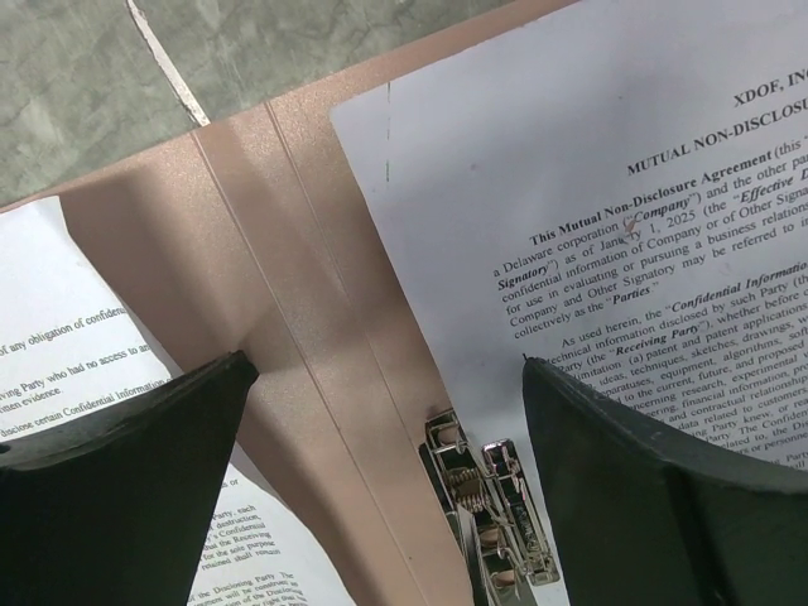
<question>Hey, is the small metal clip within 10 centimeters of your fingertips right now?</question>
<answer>yes</answer>
